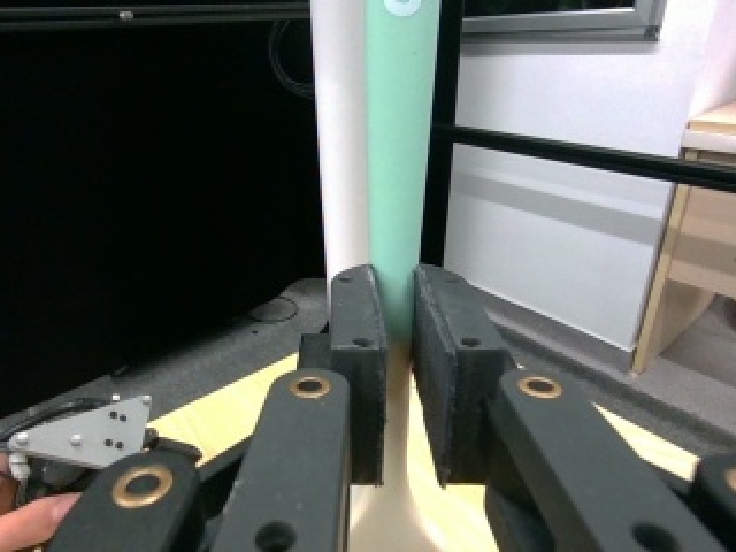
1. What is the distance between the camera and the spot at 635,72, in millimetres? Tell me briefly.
The spot at 635,72 has a depth from the camera of 1270 mm.
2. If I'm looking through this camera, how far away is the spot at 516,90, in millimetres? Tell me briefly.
The spot at 516,90 has a depth from the camera of 1533 mm.
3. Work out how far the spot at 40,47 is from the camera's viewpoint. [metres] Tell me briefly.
Seen from the camera, the spot at 40,47 lies at a depth of 1.019 m.
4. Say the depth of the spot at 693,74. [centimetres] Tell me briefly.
The spot at 693,74 appears at a camera distance of 118.5 cm.
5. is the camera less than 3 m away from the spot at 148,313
yes
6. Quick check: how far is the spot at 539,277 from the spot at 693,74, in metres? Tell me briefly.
The real-world distance between the spot at 539,277 and the spot at 693,74 is approximately 0.722 m.
